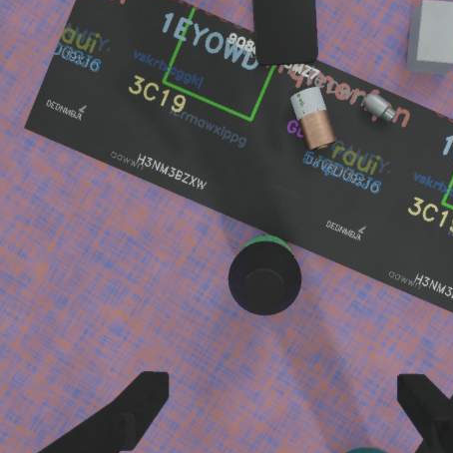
> Which way must you shift to be aligned with the plug: left or right? Tell me briefly.
Should be right.
> Which way must you shift to be aligned with the bottle: left or right? Tell me briefly.
Should be left.
> In your own frame, how far and which ways do you need to move to touch the phone? Tell me briefly.
Head 0.3 cm right, 27.6 cm up and 33.1 cm forward.
